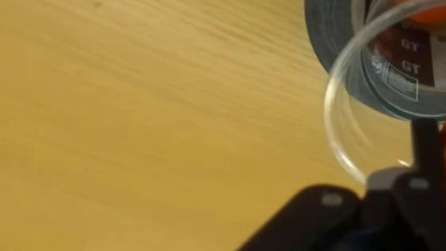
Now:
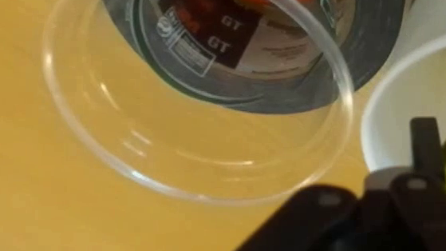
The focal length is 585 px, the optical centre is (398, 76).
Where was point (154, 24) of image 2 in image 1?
[370, 64]
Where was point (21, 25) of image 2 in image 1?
[200, 87]
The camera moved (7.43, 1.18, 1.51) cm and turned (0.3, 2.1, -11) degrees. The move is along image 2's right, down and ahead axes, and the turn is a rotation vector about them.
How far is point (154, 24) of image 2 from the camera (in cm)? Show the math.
In image 1: (370, 64)
Lens distortion: small
With the camera's turn undone = (370, 64) rotated by (-0.3, -2.1, 11) degrees = (351, 60)
Shift in x = 351 − 154 = 197 px
Pixels from centre = 351 − 398 = -47 px
Depth = (focal length × move right − pixels from centre × move ahead) ÷ shift = (585 × 7.43 − (-47) × 1.51) ÷ 197 = (4346.55 − (-70.97)) ÷ 197 = 4417.52 ÷ 197 = 22.4 cm
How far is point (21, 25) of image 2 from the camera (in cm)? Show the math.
In image 1: (200, 87)
Lens distortion: small
With the camera's turn undone = (200, 87) rotated by (-0.3, -2.1, 11) degrees = (177, 50)
Shift in x = 177 − 21 = 156 px
Pixels from centre = 177 − 398 = -221 px
Depth = (focal length × move right − pixels from centre × move ahead) ÷ shift = (585 × 7.43 − (-221) × 1.51) ÷ 156 = (4346.55 − (-333.71)) ÷ 156 = 4680.26 ÷ 156 = 30.0 cm
